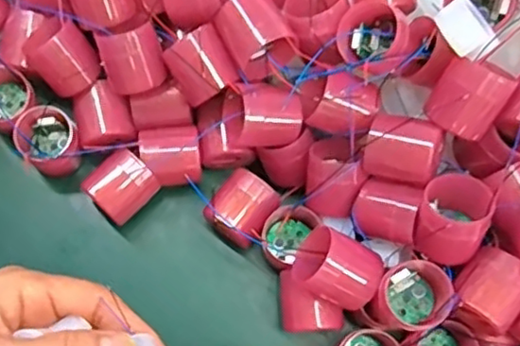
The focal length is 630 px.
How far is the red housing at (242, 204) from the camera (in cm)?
32.1
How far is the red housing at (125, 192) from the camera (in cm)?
32.3
